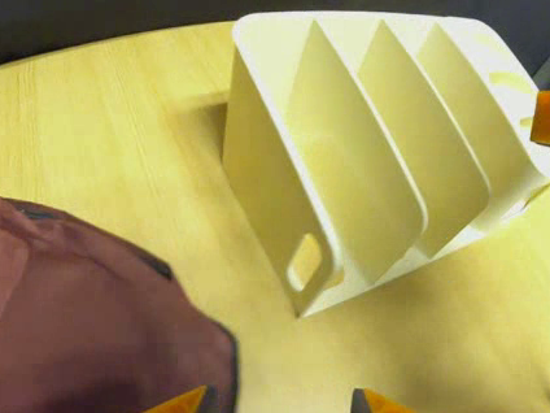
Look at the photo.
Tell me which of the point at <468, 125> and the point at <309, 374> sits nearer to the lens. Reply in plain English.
The point at <309, 374> is nearer.
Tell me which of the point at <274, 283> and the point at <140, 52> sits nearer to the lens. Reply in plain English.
The point at <274, 283> is nearer.
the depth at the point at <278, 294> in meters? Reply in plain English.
About 0.393 meters from the camera.
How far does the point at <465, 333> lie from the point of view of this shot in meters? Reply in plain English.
About 0.410 meters.
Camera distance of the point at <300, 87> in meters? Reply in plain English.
Depth: 0.438 meters.
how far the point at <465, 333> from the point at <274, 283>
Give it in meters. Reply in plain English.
They're about 0.227 meters apart.
